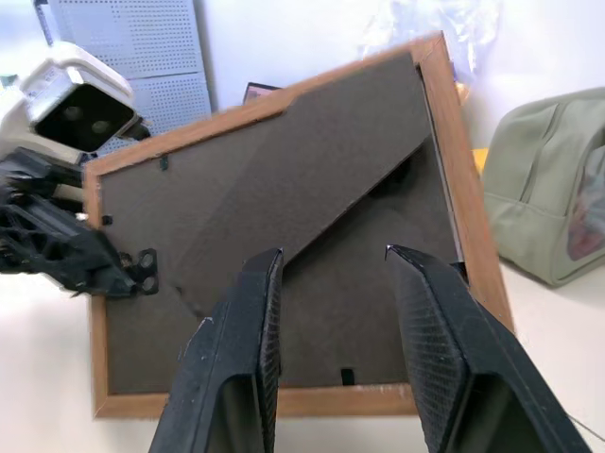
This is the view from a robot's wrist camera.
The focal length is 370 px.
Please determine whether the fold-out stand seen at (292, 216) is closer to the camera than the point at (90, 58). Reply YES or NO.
YES.
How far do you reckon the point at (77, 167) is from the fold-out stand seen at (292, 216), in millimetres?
147mm.
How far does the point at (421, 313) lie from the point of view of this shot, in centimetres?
7.5cm.
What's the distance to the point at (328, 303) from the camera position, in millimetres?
132mm.
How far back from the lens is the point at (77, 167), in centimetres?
21.0cm.
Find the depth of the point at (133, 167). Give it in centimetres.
17.9cm.
